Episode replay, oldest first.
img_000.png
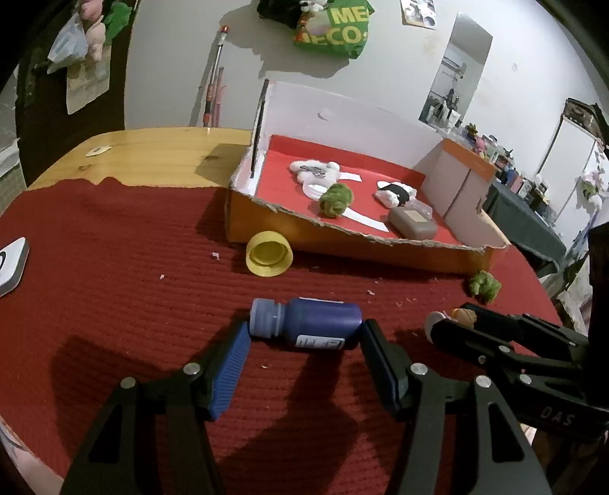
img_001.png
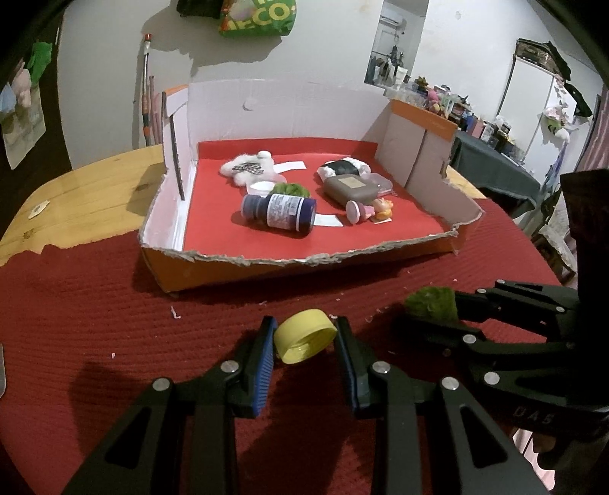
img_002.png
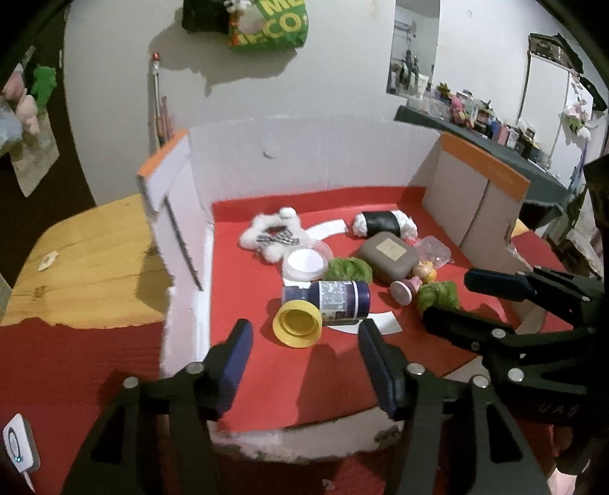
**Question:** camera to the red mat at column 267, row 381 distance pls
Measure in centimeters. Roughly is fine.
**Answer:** 13 centimeters

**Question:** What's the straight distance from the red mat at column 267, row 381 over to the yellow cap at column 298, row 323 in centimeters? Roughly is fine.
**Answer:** 4 centimeters

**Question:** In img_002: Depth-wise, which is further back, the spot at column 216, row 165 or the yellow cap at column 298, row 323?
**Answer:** The spot at column 216, row 165

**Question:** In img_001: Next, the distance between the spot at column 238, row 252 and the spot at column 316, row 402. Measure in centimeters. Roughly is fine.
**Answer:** 11 centimeters

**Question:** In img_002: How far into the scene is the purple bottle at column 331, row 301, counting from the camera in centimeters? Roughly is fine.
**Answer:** 15 centimeters

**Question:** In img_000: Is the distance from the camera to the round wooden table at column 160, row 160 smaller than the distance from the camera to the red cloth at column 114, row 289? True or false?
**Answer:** False

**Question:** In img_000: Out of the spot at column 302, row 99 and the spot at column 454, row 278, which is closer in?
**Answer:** The spot at column 454, row 278

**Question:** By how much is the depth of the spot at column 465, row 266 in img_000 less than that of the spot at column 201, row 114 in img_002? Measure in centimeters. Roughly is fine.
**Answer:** 68 centimeters

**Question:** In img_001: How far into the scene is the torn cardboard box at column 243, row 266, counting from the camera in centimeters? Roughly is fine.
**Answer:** 11 centimeters

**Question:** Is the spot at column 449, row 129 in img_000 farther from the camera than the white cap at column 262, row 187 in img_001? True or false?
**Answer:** True

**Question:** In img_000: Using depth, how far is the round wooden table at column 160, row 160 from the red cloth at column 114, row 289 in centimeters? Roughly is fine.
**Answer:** 22 centimeters

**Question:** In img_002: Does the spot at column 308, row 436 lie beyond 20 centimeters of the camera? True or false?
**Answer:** False

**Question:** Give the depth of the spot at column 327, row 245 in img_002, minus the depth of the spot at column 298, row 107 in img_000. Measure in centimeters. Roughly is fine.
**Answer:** -4 centimeters

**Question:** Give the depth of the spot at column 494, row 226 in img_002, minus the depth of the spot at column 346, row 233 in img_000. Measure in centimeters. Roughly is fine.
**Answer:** 3 centimeters

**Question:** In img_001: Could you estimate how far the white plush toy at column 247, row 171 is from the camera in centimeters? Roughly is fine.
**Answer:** 23 centimeters

